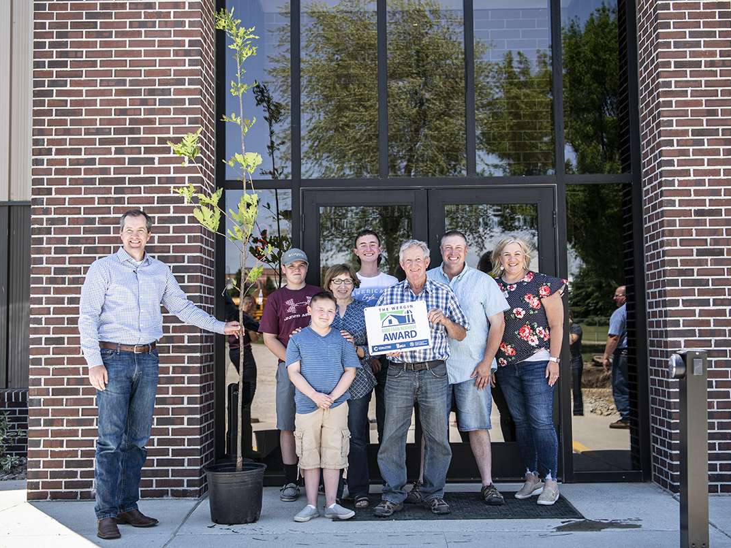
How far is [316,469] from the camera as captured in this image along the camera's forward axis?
4.23m

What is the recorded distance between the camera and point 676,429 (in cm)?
470

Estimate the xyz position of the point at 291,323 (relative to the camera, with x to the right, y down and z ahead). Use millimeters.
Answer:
(-580, 387, 4807)

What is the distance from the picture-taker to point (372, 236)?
4.93 metres

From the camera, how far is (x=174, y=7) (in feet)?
16.5

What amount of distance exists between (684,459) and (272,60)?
458cm

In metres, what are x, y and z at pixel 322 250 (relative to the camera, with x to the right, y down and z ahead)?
(-0.38, -0.21, 5.40)

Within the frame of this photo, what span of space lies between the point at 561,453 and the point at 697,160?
2.69 m

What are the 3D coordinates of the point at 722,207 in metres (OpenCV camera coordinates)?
(2.87, -0.54, 4.85)

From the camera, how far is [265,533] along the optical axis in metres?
3.99

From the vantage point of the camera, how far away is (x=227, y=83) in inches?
220

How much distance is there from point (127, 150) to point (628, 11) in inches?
178

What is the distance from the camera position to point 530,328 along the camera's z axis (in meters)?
4.65

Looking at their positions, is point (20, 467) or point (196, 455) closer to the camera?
point (196, 455)

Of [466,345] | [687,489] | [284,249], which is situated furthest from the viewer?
[284,249]

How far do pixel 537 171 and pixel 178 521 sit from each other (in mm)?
4074

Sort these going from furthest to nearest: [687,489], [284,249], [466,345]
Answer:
1. [284,249]
2. [466,345]
3. [687,489]

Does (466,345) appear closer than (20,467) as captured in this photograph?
Yes

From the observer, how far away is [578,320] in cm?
538

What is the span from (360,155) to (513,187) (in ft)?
4.61

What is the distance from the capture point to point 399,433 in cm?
442

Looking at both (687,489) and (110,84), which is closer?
(687,489)

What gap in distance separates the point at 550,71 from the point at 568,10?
601 mm
